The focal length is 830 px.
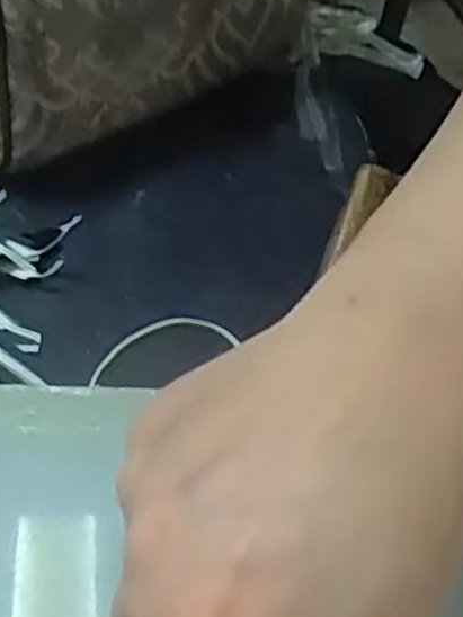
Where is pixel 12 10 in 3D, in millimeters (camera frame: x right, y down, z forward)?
(-94, -128, 347)

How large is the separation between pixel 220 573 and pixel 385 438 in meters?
0.044

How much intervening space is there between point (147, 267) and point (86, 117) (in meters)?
0.083

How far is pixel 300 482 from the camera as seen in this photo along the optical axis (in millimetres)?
172

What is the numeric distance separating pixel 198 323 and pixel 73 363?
2.24 inches

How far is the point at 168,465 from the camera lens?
0.610ft

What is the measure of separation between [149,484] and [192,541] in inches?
0.76

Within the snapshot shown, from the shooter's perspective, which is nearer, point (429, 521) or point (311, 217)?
point (429, 521)

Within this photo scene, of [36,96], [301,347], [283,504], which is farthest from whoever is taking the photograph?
[36,96]

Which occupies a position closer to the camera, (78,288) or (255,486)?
(255,486)

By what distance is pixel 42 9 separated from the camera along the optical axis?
0.355 meters

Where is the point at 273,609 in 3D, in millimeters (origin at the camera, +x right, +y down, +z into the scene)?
(8, 57, 162)

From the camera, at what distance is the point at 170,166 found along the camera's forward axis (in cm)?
43.1

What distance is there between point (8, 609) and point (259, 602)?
4.21 inches

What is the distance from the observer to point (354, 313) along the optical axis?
194 millimetres

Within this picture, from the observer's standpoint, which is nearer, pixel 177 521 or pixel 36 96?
pixel 177 521

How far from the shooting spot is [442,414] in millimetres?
180

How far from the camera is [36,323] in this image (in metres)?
0.347

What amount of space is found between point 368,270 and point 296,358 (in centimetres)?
2.8

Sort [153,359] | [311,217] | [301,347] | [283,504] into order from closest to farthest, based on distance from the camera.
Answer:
[283,504] → [301,347] → [153,359] → [311,217]

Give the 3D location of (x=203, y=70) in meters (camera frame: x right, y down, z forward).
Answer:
(-0.015, -0.129, 0.444)

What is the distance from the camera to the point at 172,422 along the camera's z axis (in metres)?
0.195

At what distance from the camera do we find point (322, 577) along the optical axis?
164 millimetres
